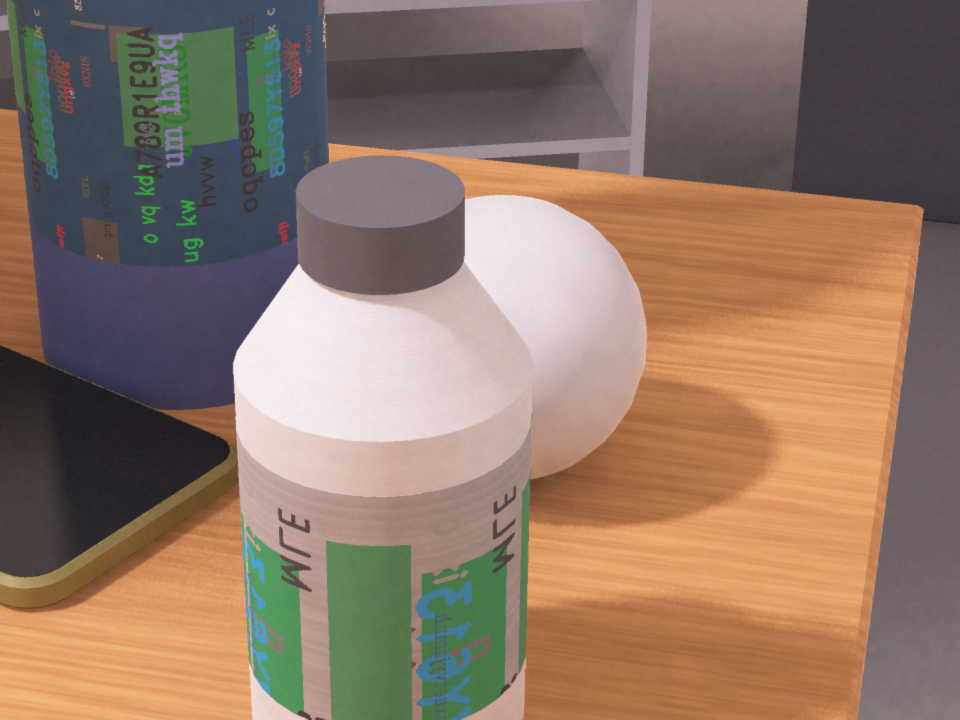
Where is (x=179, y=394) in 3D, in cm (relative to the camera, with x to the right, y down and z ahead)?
(-7.4, 0.9, 54.5)

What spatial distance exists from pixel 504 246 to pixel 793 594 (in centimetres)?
9.9

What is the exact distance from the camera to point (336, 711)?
416 millimetres

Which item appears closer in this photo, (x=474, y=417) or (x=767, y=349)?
(x=474, y=417)

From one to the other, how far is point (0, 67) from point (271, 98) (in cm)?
193.8

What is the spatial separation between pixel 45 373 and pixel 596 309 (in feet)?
0.482

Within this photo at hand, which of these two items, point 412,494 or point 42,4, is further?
point 42,4

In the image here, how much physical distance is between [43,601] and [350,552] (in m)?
0.105

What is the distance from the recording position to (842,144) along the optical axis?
2.052m

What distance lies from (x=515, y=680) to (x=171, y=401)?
15.1 cm

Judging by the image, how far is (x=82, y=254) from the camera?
0.532m

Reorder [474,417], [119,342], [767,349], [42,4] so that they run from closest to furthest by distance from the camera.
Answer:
[474,417] → [42,4] → [119,342] → [767,349]

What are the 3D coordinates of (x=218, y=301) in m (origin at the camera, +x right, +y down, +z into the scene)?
(-0.063, -0.014, 0.535)

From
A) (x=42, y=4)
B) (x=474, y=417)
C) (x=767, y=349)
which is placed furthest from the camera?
(x=767, y=349)

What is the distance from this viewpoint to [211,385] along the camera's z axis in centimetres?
54.5

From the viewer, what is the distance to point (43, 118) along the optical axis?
0.521 metres

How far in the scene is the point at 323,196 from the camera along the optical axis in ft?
1.275

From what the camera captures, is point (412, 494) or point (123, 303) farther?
point (123, 303)

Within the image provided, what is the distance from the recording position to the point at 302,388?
388 millimetres

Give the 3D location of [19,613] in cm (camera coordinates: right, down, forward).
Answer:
(-9.9, 5.4, 47.4)

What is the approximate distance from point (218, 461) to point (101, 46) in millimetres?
99

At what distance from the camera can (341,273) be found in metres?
0.384

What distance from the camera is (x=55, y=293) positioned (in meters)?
0.546
